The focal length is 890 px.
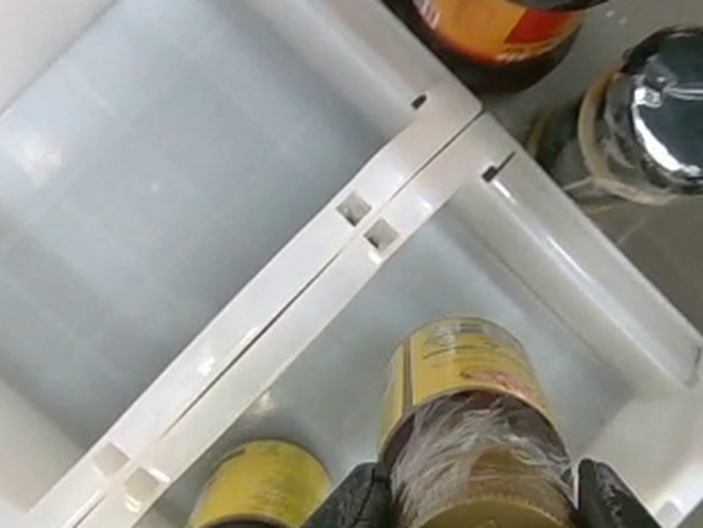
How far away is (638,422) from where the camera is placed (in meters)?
0.287

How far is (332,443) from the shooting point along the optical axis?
1.012 ft

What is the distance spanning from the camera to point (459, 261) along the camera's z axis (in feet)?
1.023

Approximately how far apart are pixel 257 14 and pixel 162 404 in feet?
0.474

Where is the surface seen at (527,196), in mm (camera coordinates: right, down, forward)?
(55, -21, 274)

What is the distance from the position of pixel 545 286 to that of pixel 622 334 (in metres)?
0.033

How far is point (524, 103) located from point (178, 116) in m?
0.118

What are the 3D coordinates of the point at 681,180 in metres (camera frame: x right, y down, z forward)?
(0.080, -0.021, 0.211)

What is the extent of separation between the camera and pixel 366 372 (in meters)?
0.310

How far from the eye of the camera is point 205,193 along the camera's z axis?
31.0 centimetres

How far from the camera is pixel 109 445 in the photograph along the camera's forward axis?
232 millimetres

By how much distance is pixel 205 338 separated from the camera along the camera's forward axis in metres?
0.233

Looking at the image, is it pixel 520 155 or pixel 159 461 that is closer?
pixel 159 461

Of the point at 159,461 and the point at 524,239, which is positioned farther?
the point at 524,239

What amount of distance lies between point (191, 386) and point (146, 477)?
26 mm

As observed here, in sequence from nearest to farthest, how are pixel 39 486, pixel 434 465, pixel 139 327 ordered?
1. pixel 434 465
2. pixel 39 486
3. pixel 139 327

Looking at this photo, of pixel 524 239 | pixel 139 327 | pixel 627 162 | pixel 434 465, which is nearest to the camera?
pixel 434 465

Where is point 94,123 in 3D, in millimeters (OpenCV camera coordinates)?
(-83, -45, 311)

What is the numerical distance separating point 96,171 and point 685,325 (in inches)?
7.88

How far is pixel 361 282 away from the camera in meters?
0.235

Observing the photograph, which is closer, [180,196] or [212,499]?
[212,499]

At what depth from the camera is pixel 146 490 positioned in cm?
23.1

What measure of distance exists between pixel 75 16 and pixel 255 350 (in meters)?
0.132
